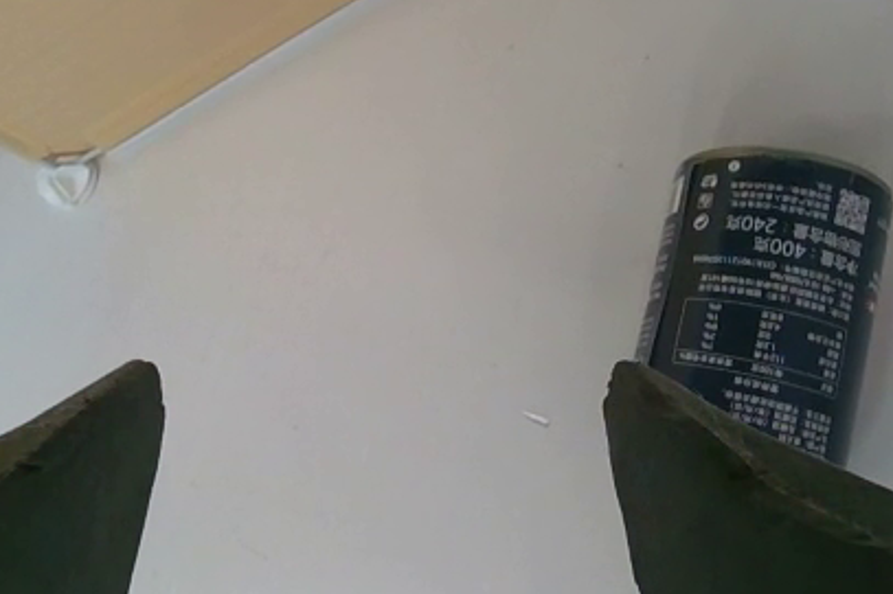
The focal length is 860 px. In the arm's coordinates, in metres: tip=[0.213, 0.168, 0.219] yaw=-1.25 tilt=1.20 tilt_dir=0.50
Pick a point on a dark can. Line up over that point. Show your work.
Dark can: at (764, 292)
Spot straight below the gripper: (607, 458)
Offset right in the picture ≈ 0.063 m
Offset up in the picture ≈ 0.044 m
Picture right, in the arm's axes = (cos(yaw), sin(yaw)) = (cos(-1.25), sin(-1.25)) = (0.315, -0.949)
Picture up, in the arm's axes = (-sin(yaw), cos(yaw)) = (0.949, 0.315)
Move = offset right × picture right + offset up × picture up = 0.063 × (0.315, -0.949) + 0.044 × (0.949, 0.315) = (0.062, -0.046) m
New position = tip + move = (0.213, 0.168) + (0.062, -0.046) = (0.275, 0.122) m
Length of the move = √(0.062² + (-0.046)²) = 0.077 m
Already lined up (within 0.02 m)? 0.077 ≥ 0.02, so no
